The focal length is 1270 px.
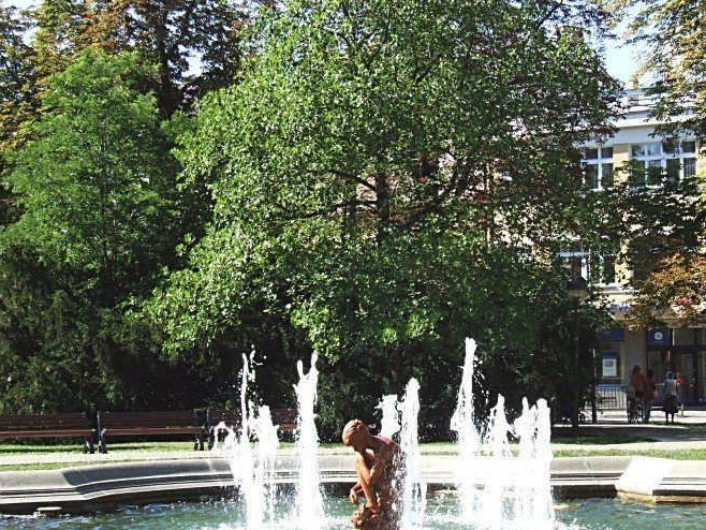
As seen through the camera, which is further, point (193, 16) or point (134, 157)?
point (193, 16)

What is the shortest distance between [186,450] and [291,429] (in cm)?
225

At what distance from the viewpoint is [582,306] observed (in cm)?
2996

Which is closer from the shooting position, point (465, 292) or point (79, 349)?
point (465, 292)

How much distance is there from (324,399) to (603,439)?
5.79 metres

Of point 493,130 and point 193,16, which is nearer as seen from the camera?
point 493,130

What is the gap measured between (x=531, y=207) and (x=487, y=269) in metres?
2.95

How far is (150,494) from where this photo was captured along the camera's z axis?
14661mm

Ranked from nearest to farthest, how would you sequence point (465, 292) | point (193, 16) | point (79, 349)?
point (465, 292), point (79, 349), point (193, 16)

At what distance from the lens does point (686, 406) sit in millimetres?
50981

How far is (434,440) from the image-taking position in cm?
2697

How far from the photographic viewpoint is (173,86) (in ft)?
122

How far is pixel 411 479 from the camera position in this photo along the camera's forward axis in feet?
46.0

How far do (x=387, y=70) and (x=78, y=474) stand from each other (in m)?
13.7

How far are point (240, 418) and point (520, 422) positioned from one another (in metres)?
5.74

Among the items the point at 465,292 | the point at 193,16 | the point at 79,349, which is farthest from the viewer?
the point at 193,16

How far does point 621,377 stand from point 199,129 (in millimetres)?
30192

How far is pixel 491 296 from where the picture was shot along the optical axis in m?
25.6

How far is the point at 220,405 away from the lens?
29.7 meters

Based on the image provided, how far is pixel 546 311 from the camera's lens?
92.2 feet

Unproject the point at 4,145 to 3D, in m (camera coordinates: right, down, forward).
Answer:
(-9.92, -3.41, 36.59)

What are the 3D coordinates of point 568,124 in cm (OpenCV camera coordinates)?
(527, -343, 3100)

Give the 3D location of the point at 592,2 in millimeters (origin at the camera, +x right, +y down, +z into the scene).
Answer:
(6357, -6954, 33583)
